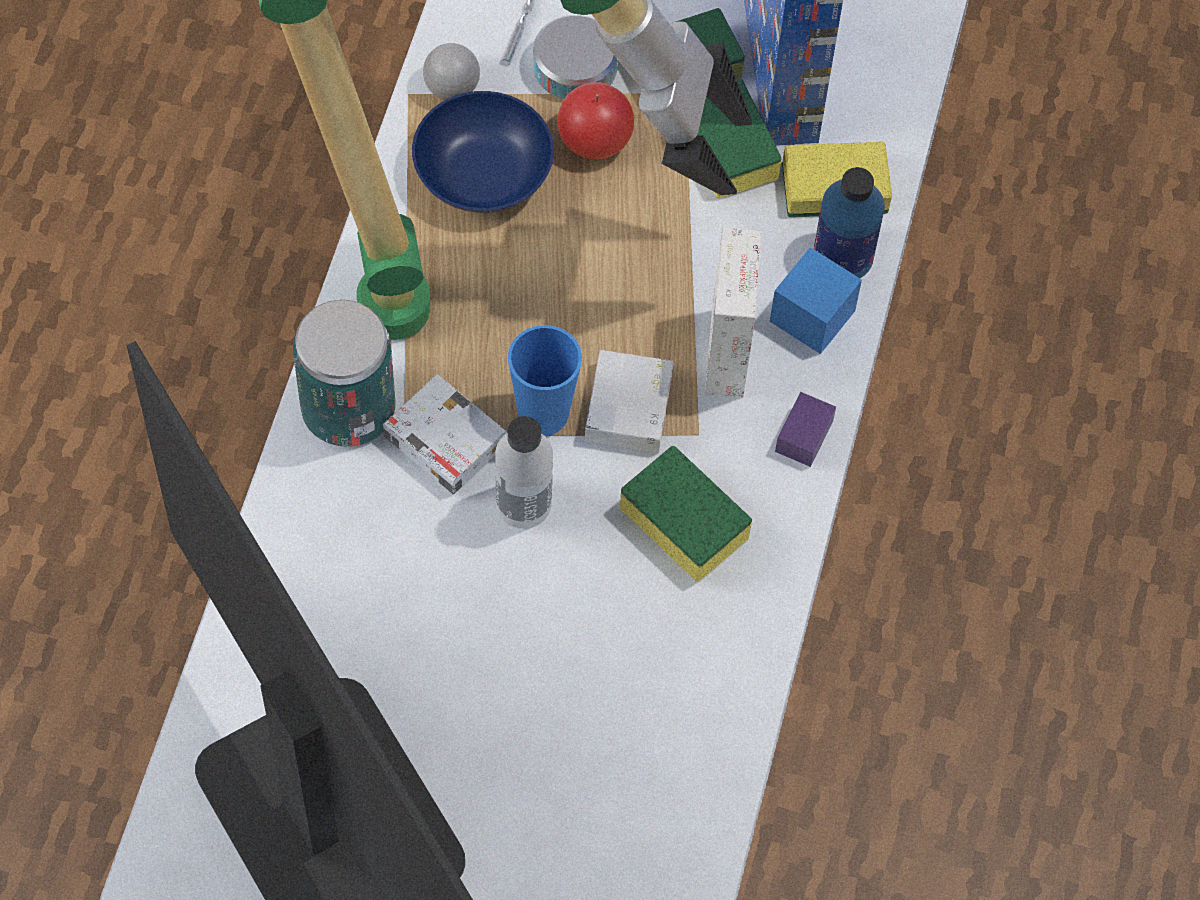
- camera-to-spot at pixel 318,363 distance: 2.61 m
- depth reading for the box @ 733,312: 2.63 m
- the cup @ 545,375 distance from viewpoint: 2.73 m
